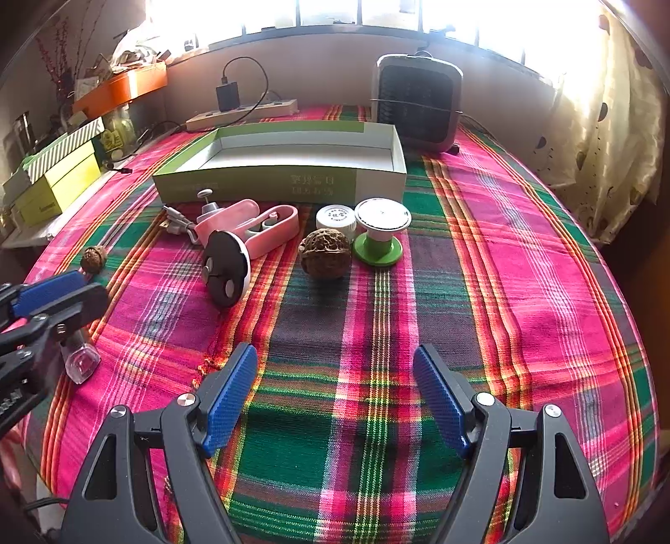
Operator: How much farther off is the point at (169, 88) than the point at (363, 296)? A rough figure will do.
Robot: 29 cm.
Operator: If I'm looking through this camera, how far away is the point at (322, 494)? A rough figure will do.
Robot: 8 cm.
Operator: Need depth of the point at (475, 255) from the camera. A rough figure will do.
Robot: 17 cm.
Operator: I want to know how far the point at (169, 88) is from the point at (322, 494). A rough figure will do.
Robot: 83 cm.
Operator: Roughly how far is the point at (363, 296) from the point at (475, 255) in the actual scene? A rough figure will do.
Robot: 9 cm.
Operator: Please give distance of the point at (382, 321) from the point at (200, 477). A rough figure will do.
Robot: 11 cm.
Operator: What's the depth to the point at (382, 321)? A rough figure will do.
Robot: 13 cm.
